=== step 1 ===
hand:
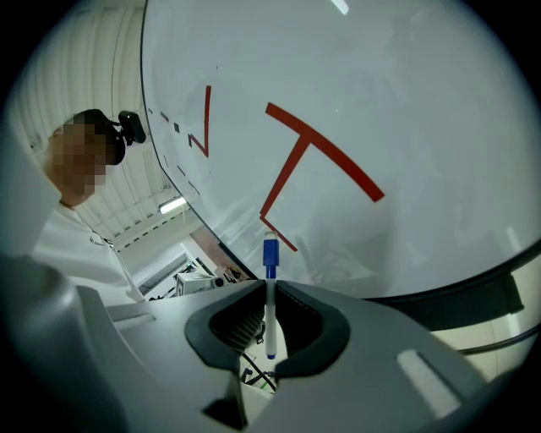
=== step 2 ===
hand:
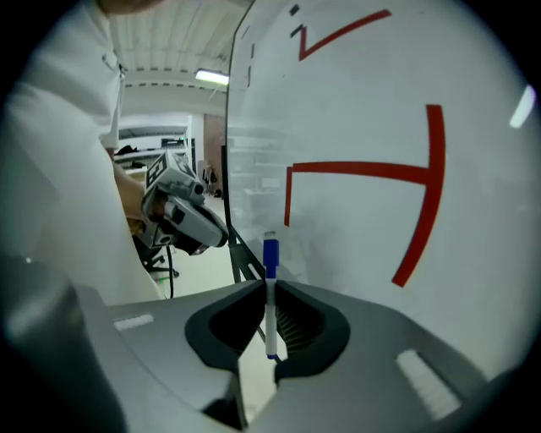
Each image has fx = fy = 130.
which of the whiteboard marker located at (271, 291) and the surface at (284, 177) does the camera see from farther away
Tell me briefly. It's the surface at (284, 177).
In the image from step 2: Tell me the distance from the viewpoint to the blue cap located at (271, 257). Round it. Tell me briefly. Looks like 12 centimetres.
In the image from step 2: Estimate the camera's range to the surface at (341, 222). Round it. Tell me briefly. Maybe 11 centimetres.
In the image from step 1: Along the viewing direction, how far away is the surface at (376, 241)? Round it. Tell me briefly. Depth: 10 centimetres.
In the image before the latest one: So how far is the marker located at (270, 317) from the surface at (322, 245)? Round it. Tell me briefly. Just about 10 centimetres.
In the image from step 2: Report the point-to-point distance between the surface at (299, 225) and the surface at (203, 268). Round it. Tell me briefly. I get 159 centimetres.
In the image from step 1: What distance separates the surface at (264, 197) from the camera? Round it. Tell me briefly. Approximately 17 centimetres.
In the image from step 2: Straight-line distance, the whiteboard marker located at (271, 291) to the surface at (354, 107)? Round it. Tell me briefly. Roughly 17 centimetres in a straight line.
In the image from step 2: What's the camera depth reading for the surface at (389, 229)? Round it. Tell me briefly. The depth is 7 centimetres.
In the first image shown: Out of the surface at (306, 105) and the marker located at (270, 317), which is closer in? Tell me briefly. The surface at (306, 105).
